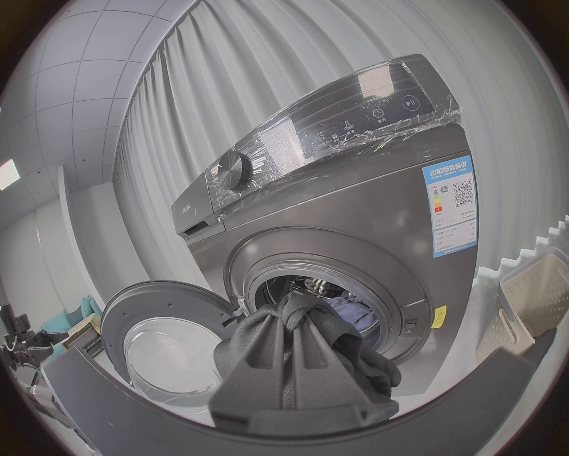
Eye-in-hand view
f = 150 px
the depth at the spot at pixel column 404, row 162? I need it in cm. 12.9cm
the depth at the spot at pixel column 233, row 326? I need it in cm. 34.8cm
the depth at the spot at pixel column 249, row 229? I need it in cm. 25.5cm
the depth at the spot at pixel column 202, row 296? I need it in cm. 32.7cm
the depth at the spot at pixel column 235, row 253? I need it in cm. 30.9cm
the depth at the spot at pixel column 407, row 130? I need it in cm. 11.0cm
